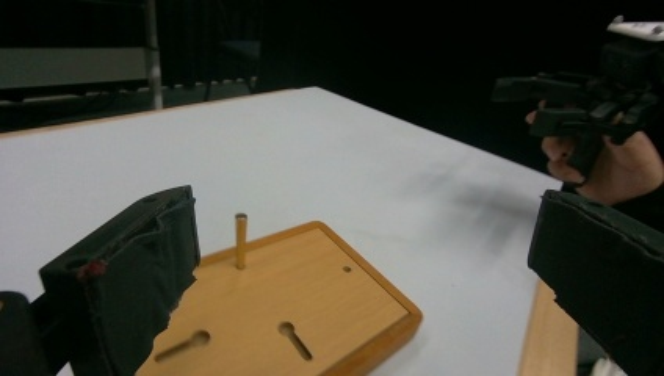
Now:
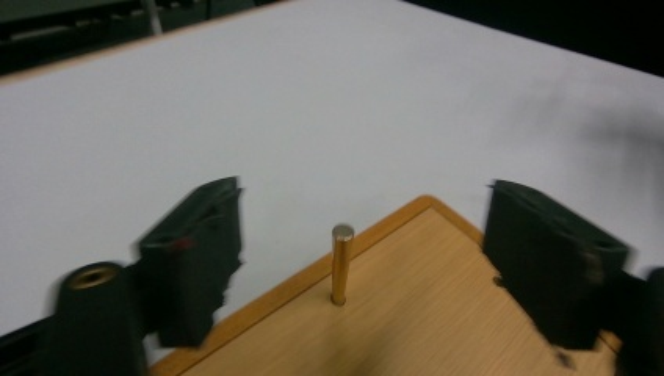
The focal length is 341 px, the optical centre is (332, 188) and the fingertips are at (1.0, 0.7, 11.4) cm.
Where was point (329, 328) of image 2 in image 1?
[229, 279]
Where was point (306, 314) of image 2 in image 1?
[218, 271]
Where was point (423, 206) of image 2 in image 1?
[313, 226]
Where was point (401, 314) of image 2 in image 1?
[278, 277]
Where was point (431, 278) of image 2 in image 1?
[303, 262]
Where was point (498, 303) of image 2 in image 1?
[341, 279]
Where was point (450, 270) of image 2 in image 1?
[317, 260]
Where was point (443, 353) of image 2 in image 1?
[296, 298]
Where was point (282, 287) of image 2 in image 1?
[207, 257]
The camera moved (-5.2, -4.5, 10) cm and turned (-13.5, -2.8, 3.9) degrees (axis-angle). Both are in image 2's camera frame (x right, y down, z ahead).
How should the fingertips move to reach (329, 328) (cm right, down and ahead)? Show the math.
Same point in image 1: (229, 279)
Lens distortion: small
Corrected for the turn = (229, 279) rotated by (13.5, 2.8, -3.9) degrees = (254, 202)
Parallax in y = 202 − 328 = -126 px
Pixels from centre = 202 − 188 = 14 px
Depth = (focal length × move down − pixels from centre × move ahead) / parallax = (341 × (-4.5) − 14 × 10) / (-126) = (-1534.5 − 140) / (-126) = -1674.5 / (-126) = 13.3 cm
Right of the camera = (x − centre x) × depth / focal length = (329 − 332) × 13.3 / 341 = -0.1 cm
Down from the camera = (y − centre y) × depth / focal length = (328 − 188) × 13.3 / 341 = 5.5 cm
From the fingertips = (right, down, depth) − fingertips = (-0.1, 5.5, 13.3) − (1.0, 0.7, 11.4) = (-1.1, 4.8, 1.9) cm
Between the fingers? no
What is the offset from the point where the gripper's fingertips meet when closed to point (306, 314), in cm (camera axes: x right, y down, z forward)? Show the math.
Same point in image 1: (218, 271)
Lens distortion: small
Corrected for the turn = (218, 271) rotated by (13.5, 2.8, -3.9) degrees = (242, 195)
Parallax in y = 195 − 314 = -119 px
Pixels from centre = 195 − 188 = 7 px
Depth = (focal length × move down − pixels from centre × move ahead) / parallax = (341 × (-4.5) − 7 × 10) / (-119) = (-1534.5 − 70) / (-119) = -1604.5 / (-119) = 13.5 cm
Right of the camera = (x − centre x) × depth / focal length = (306 − 332) × 13.5 / 341 = -1.0 cm
Down from the camera = (y − centre y) × depth / focal length = (314 − 188) × 13.5 / 341 = 5.0 cm
From the fingertips = (right, down, depth) − fingertips = (-1.0, 5.0, 13.5) − (1.0, 0.7, 11.4) = (-2.0, 4.3, 2.1) cm
Between the fingers? no
